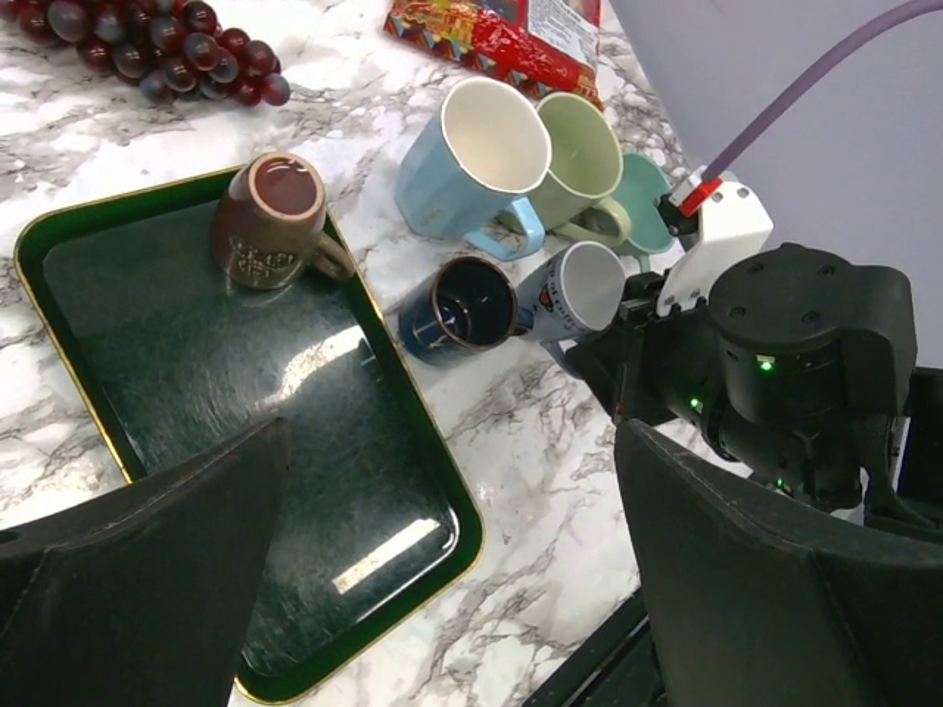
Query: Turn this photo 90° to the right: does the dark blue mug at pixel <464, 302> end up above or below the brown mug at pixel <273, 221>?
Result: Below
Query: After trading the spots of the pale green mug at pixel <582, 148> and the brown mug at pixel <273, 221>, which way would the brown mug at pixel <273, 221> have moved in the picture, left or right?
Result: Right
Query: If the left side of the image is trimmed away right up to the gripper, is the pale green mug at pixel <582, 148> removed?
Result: No
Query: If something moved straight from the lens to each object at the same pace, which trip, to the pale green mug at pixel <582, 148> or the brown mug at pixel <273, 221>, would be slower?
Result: The pale green mug
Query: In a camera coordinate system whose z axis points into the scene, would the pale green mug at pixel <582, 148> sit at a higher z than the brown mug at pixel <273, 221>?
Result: Yes
